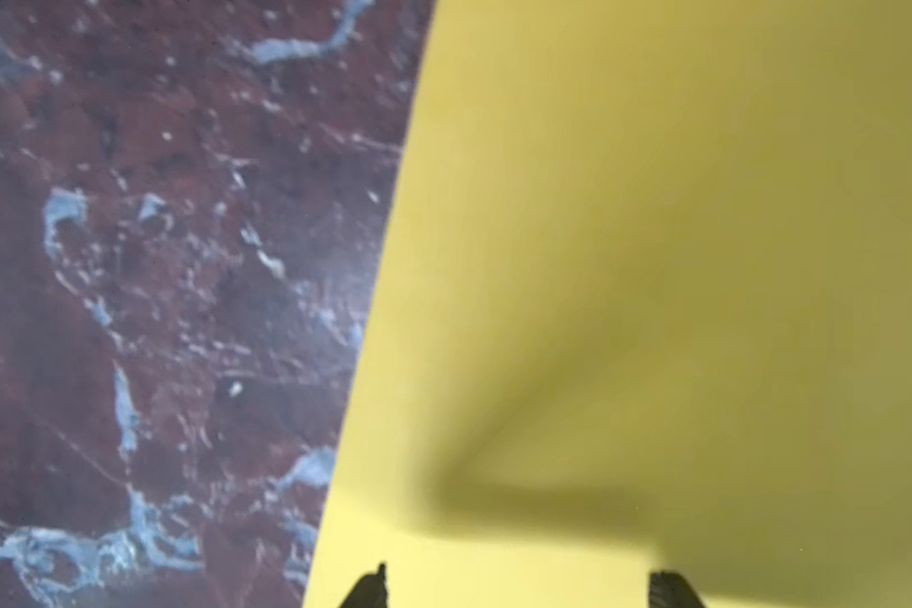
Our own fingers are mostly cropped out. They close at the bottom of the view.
Query: lateral delta fingertips to the yellow sheet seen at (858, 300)
Answer in centimeters. A rough figure will do.
Result: right by 5
Query: In this picture, how far from the camera is the yellow sheet? Answer in centimeters. A rough figure will do. Number only.
Result: 8
Query: What's the tool-frame vertical offset between the gripper's line and the yellow sheet? Answer in centimeters. A rough figure will do.
Result: up by 5
